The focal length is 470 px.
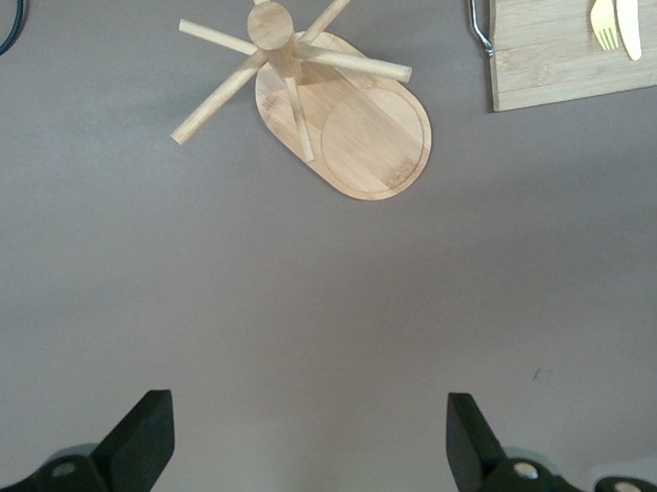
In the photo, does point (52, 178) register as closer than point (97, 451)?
No

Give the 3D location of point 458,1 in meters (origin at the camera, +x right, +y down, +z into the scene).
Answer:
(0.144, -0.271, 0.509)

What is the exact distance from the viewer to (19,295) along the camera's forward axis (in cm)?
57.6

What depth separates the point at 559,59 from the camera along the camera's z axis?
20.35 inches

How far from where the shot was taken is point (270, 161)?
54.7 centimetres

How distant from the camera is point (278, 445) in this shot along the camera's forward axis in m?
0.649

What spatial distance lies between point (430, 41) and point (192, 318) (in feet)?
1.440

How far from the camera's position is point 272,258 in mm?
578

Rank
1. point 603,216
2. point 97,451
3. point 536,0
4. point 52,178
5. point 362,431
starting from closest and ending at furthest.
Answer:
point 97,451, point 536,0, point 52,178, point 603,216, point 362,431

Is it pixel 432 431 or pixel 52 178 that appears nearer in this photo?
pixel 52 178

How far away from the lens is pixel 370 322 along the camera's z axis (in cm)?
60.6

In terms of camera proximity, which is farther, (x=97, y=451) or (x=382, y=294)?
(x=382, y=294)

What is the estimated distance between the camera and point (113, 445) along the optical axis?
4.68 inches

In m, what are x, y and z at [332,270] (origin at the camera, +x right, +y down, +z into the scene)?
(0.005, 0.031, 0.586)

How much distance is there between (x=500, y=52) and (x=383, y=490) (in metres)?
0.608

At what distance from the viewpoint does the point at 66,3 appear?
1.624 ft

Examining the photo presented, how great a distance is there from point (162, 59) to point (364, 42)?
224mm

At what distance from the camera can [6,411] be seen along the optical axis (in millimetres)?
615

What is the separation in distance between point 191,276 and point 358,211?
0.221 meters

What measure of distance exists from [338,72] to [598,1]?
0.970 feet

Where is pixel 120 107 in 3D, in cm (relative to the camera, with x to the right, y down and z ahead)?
(-23.3, -15.6, 52.5)

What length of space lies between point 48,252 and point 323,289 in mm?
335

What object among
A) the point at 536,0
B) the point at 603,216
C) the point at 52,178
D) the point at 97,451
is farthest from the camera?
the point at 603,216
